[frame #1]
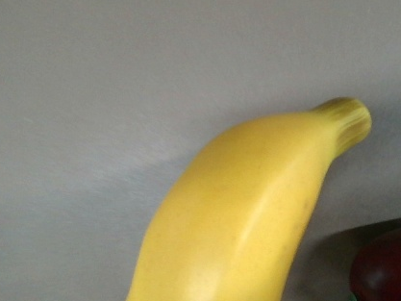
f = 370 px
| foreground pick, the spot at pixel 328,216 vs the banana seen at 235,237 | The banana seen at 235,237 |
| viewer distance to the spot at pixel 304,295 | 195 millimeters |
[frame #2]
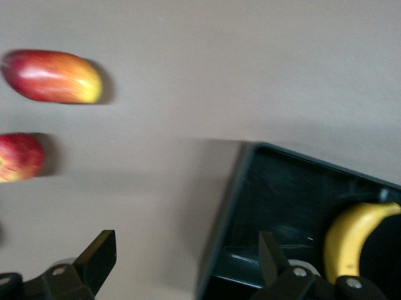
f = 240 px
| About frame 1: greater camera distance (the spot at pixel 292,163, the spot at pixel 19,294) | The spot at pixel 19,294 |
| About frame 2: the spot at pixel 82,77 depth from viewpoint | 296 millimeters |
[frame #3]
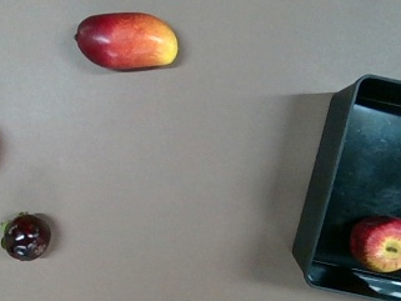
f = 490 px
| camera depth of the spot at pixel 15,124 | 622 millimeters |
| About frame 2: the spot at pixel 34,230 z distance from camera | 378 millimeters |
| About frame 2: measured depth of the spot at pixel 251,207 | 368 millimeters |
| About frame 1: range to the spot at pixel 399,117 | 188 millimeters |
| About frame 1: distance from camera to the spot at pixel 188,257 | 100 millimeters |
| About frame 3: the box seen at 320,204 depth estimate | 575 millimeters |
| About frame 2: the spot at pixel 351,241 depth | 336 millimeters |
